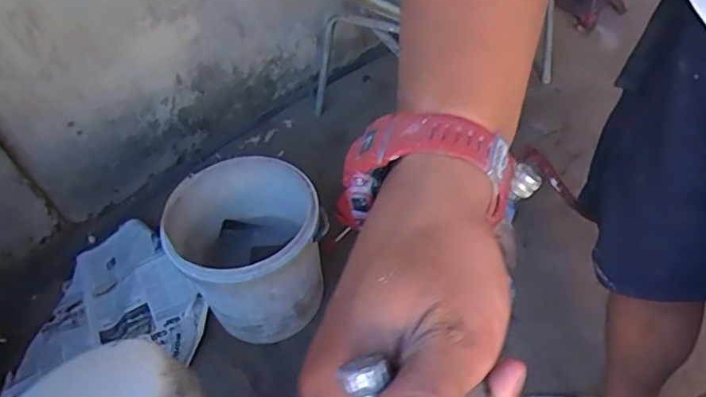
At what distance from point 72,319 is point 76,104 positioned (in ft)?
1.452

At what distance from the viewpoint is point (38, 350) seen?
3.612 feet

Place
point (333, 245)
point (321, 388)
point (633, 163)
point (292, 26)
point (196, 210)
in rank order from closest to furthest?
point (321, 388) < point (633, 163) < point (196, 210) < point (333, 245) < point (292, 26)

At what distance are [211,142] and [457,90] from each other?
130.2 centimetres

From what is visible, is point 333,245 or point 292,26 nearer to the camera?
point 333,245

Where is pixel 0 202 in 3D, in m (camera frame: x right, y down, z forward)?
(-0.714, 0.009, 1.116)

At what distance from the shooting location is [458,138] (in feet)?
0.774

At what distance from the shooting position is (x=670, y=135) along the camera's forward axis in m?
0.538

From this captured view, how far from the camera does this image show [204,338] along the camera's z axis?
3.684 ft

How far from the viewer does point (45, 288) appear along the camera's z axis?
1.221m

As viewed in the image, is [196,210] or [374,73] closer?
[196,210]

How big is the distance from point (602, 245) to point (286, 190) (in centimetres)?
68.2

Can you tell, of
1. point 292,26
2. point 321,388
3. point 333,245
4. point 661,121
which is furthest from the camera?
point 292,26

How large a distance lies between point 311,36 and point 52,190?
76.1 cm

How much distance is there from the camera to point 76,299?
1.184 m

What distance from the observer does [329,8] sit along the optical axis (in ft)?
4.981

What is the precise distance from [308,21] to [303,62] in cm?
11.7

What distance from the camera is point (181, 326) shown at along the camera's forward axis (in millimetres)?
1134

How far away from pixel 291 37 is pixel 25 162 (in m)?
0.709

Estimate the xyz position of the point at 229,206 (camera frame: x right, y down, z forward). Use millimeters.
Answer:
(-260, 17, 1168)

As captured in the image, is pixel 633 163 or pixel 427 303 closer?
pixel 427 303

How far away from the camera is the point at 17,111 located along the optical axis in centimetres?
104.7

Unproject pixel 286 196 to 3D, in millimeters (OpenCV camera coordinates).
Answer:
(-145, -4, 1213)
